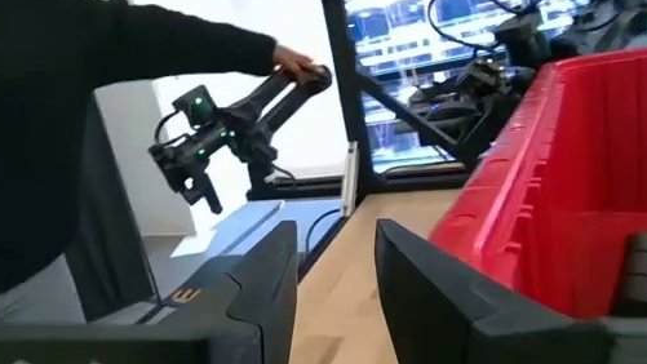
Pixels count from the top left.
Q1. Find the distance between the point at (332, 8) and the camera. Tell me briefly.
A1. In camera coordinates, the point at (332, 8) has a depth of 73.0 centimeters.

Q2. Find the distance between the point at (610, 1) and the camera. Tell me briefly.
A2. In camera coordinates, the point at (610, 1) has a depth of 68.8 centimeters.

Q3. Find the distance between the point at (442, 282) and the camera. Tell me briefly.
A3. In camera coordinates, the point at (442, 282) has a depth of 7.2 centimeters.

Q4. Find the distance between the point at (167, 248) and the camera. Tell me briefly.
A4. In camera coordinates, the point at (167, 248) has a depth of 318.1 centimeters.

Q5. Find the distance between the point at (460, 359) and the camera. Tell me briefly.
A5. In camera coordinates, the point at (460, 359) has a depth of 6.4 centimeters.

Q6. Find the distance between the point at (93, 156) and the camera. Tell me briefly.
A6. In camera coordinates, the point at (93, 156) has a depth of 208.8 centimeters.

